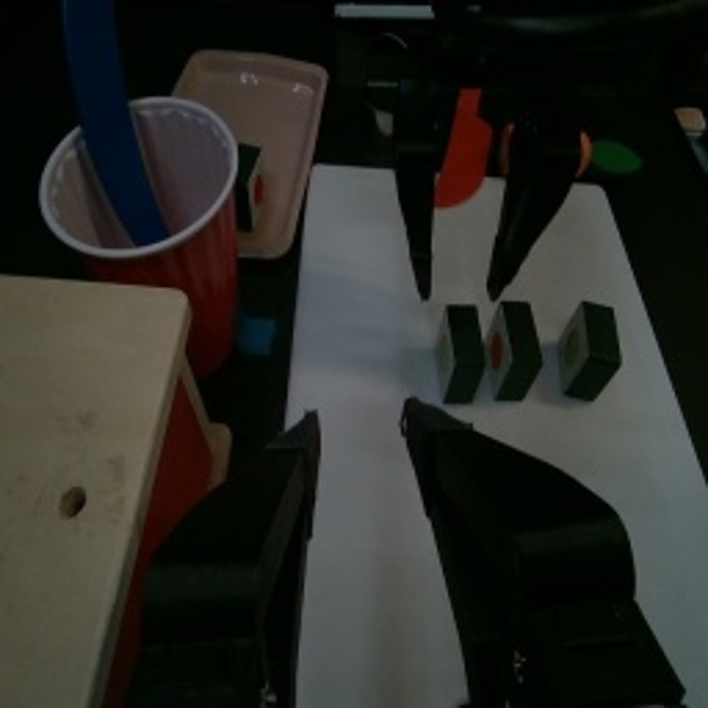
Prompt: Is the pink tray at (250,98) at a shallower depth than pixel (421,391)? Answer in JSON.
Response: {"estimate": false}

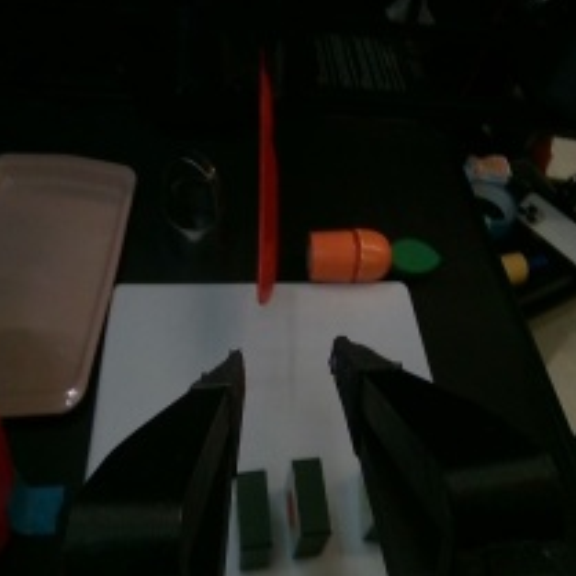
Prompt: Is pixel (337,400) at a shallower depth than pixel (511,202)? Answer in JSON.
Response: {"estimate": true}

